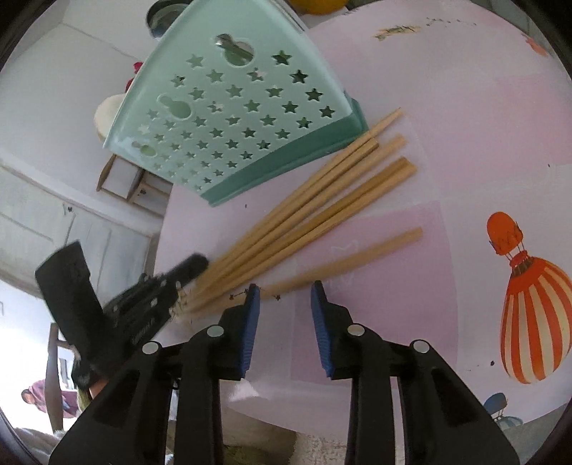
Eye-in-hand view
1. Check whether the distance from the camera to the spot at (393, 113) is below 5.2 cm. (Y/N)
N
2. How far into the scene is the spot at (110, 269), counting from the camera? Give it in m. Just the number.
1.445
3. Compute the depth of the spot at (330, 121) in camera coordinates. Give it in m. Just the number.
0.132
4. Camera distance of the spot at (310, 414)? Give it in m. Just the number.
0.096
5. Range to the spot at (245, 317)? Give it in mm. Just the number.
90
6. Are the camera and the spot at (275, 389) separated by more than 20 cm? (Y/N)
N
